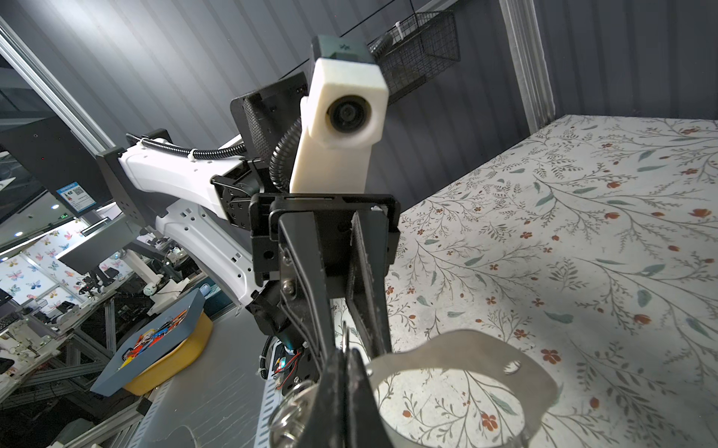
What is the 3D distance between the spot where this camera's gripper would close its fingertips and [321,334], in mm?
15

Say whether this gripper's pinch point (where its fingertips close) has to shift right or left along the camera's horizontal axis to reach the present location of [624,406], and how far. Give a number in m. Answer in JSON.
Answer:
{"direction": "right", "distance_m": 0.246}

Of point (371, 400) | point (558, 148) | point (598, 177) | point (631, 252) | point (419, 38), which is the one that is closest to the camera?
point (371, 400)

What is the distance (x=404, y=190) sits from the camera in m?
0.76

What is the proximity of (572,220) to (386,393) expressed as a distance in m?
0.38

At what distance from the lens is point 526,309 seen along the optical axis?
32.7 centimetres

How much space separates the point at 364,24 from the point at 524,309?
631 millimetres

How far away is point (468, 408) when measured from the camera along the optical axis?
27.8 cm

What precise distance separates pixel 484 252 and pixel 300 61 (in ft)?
1.88

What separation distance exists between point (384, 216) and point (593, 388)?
10.79 inches

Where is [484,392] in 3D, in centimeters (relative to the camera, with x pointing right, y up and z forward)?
(15.6, -18.4, 28.3)

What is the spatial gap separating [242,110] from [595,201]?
52.0cm

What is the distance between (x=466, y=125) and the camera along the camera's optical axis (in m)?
0.71

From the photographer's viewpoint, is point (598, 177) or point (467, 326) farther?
point (598, 177)

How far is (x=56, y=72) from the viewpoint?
57.5cm

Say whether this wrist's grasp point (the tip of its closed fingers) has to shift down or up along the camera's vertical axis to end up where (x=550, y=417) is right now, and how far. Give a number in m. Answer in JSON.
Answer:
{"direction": "down", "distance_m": 0.128}

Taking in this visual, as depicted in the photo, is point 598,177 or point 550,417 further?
point 598,177

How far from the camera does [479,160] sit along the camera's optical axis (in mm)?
749

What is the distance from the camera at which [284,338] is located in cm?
46.4

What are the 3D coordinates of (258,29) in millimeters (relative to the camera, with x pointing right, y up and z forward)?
(-202, 412, 585)

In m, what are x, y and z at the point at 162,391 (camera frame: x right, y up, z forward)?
(-0.466, -0.414, 0.638)

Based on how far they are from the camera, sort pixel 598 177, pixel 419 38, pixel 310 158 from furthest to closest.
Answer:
pixel 419 38 → pixel 598 177 → pixel 310 158

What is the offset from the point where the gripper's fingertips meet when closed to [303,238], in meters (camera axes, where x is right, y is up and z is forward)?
(-0.022, 0.040, 0.041)

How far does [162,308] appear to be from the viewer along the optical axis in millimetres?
1122

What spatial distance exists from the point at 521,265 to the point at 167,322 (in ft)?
3.01

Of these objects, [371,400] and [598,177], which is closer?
[371,400]

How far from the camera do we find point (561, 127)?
1.985 ft
